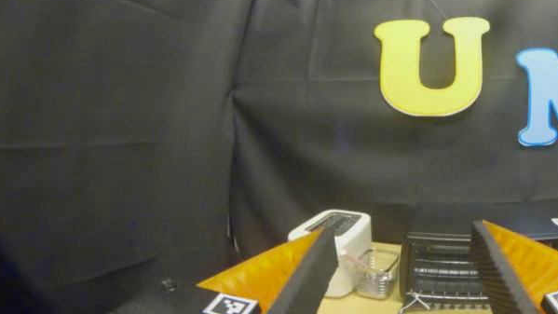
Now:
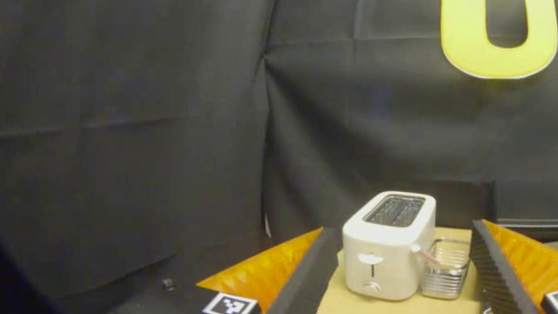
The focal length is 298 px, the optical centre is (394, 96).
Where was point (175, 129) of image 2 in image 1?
[156, 152]
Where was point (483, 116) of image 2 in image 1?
[414, 147]
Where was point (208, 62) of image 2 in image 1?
[183, 97]
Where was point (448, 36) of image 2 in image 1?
[386, 79]
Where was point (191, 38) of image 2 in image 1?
[170, 76]
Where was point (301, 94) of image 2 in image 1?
[262, 125]
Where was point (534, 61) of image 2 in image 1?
[460, 100]
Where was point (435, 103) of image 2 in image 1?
[374, 136]
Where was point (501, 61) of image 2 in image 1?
[431, 101]
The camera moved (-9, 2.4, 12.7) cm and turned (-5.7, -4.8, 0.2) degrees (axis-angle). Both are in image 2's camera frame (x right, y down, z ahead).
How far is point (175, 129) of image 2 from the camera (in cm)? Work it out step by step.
Match in image 1: (156, 152)
Lens distortion: too large to triangulate
Depth by eye ≈ 53.2 cm
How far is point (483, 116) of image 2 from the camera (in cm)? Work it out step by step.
Match in image 1: (414, 147)
Lens distortion: too large to triangulate
Depth by eye ≈ 71.7 cm
